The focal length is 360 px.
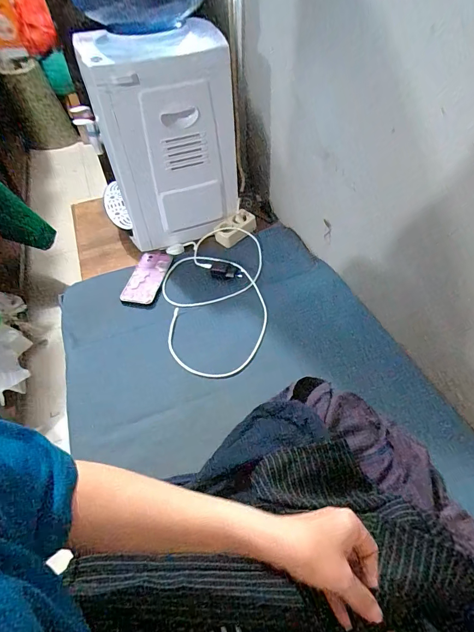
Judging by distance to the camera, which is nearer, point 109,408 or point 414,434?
point 414,434

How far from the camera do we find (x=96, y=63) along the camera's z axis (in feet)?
2.162

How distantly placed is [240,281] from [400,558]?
22.67 inches

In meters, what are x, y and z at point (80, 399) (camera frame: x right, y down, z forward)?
(-0.265, 0.141, 0.611)

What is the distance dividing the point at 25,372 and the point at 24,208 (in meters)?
0.752

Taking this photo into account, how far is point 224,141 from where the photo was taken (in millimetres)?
845

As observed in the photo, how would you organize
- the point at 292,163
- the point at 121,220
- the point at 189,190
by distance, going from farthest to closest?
1. the point at 292,163
2. the point at 121,220
3. the point at 189,190

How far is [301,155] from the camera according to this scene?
3.477 feet

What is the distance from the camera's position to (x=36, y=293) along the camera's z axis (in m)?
1.935

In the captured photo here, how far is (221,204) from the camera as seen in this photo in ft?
3.024

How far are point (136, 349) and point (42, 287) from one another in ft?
5.233

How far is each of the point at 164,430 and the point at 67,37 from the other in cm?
76.4

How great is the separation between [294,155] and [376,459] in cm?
89.1

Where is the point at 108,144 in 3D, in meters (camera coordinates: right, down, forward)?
(-0.324, -0.431, 0.907)

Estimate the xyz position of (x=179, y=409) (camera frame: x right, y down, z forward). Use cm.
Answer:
(-9.9, 16.1, 61.8)

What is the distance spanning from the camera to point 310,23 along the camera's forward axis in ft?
2.497

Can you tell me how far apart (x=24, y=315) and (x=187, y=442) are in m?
1.399

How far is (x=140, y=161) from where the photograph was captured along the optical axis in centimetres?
91.1

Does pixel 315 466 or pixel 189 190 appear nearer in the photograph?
pixel 315 466

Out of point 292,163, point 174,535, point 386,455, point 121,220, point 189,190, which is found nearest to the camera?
point 174,535

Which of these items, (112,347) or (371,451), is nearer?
(371,451)

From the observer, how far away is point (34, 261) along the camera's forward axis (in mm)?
2002

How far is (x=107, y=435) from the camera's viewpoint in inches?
23.23
